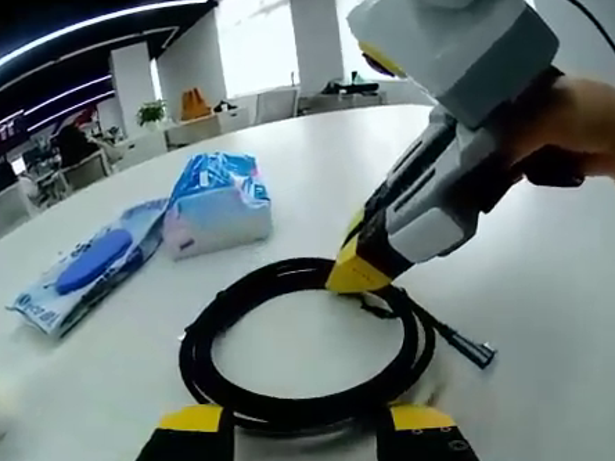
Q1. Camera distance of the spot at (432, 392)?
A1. 0.115 meters

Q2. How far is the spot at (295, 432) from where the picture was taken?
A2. 0.105 meters

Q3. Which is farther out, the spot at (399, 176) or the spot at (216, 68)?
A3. the spot at (216, 68)

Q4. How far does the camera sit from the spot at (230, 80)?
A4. 4.005 meters

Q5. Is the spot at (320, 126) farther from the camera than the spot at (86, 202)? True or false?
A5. true

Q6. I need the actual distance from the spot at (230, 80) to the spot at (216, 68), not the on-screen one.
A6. 0.393 meters

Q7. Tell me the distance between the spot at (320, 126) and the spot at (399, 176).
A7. 0.764 meters

